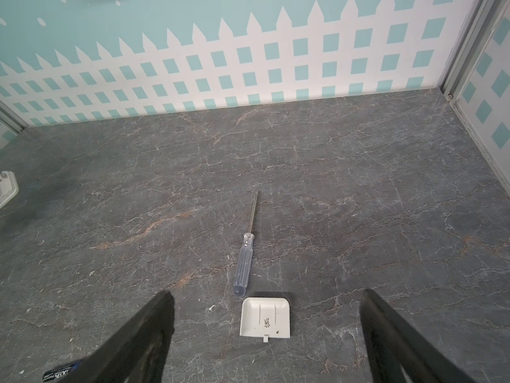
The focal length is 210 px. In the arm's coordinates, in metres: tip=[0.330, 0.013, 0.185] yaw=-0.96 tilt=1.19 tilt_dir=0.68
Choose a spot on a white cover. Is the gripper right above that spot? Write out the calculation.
White cover: pixel (265, 318)
Where the gripper would land: (292, 349)
Offset right in the picture ~ -0.029 m
Offset up in the picture ~ 0.026 m
Picture right, in the arm's axes = (cos(yaw), sin(yaw)) = (cos(-0.96), sin(-0.96)) = (0.574, -0.819)
Picture up, in the arm's axes = (-sin(yaw), cos(yaw)) = (0.819, 0.574)
Move = offset right * picture right + offset up * picture up = -0.029 * (0.574, -0.819) + 0.026 * (0.819, 0.574) = (0.005, 0.039) m
Goal = tip + move = (0.330, 0.013) + (0.005, 0.039) = (0.335, 0.052) m
Length of the move = sqrt(0.005**2 + 0.039**2) = 0.039 m
Lined up (within 0.02 m)? 0.039 >= 0.02, so no
